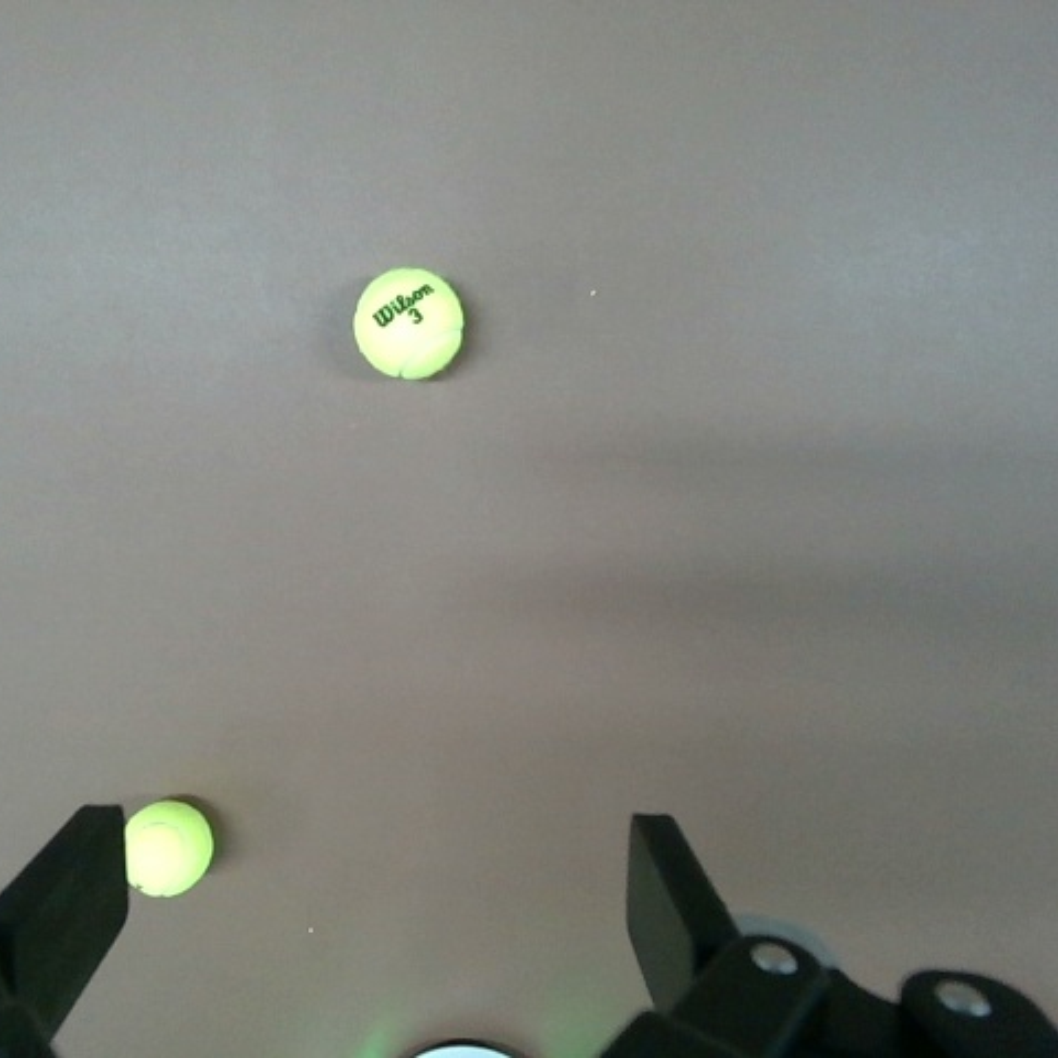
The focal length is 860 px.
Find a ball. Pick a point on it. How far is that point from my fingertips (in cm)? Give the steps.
Where the fingertips would meet: at (378, 861), depth ≈ 16.4 cm
Ball: at (408, 325), depth ≈ 52.0 cm
Ahead = object depth - fingertip depth = 52.0 - 16.4 = 35.6 cm
Right of the fingertips ≈ -0.4 cm
Down from the fingertips ≈ -19.2 cm
Distance = √(ahead² + right² + down²) = √(35.6² + (-0.4)² + (-19.2)²) = 40.4 cm
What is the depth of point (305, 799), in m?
0.65
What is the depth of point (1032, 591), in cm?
59.8
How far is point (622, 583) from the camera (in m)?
0.61
